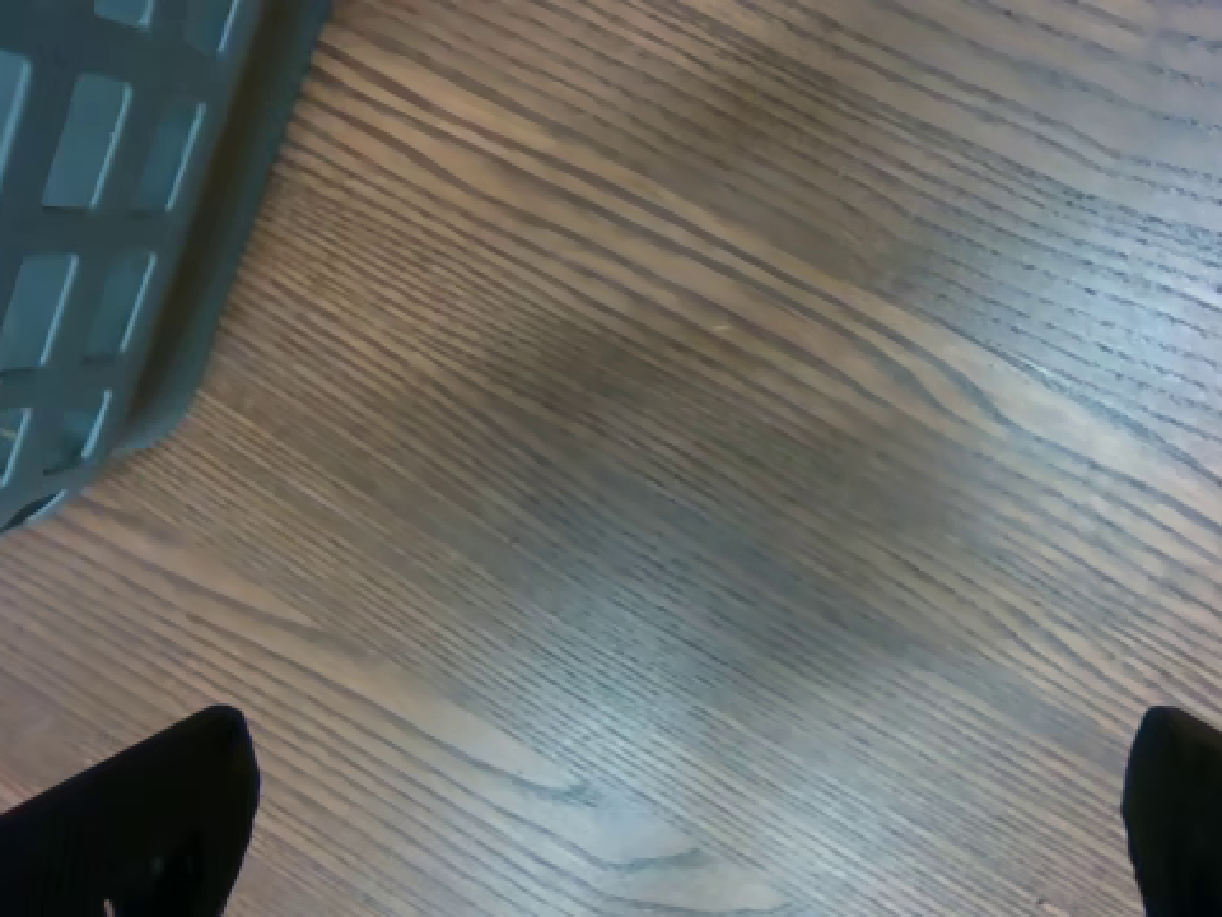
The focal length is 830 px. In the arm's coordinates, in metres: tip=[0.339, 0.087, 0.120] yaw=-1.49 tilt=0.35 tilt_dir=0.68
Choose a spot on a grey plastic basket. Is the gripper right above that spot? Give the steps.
Grey plastic basket: at (77, 322)
Going straight down, the gripper lands at: (774, 508)
Gap right in the picture ≈ -0.147 m
Gap up in the picture ≈ 0.048 m
Picture right, in the arm's axes = (cos(yaw), sin(yaw)) = (cos(-1.49), sin(-1.49)) = (0.081, -0.997)
Picture up, in the arm's axes = (-sin(yaw), cos(yaw)) = (0.997, 0.081)
Move = gap right × picture right + gap up × picture up = -0.147 × (0.081, -0.997) + 0.048 × (0.997, 0.081) = (0.036, 0.150) m
Goal = tip + move = (0.339, 0.087) + (0.036, 0.150) = (0.375, 0.237) m
Length of the move = √(0.036² + 0.150²) = 0.154 m
Lined up (within 0.02 m)? 0.154 ≥ 0.02, so no
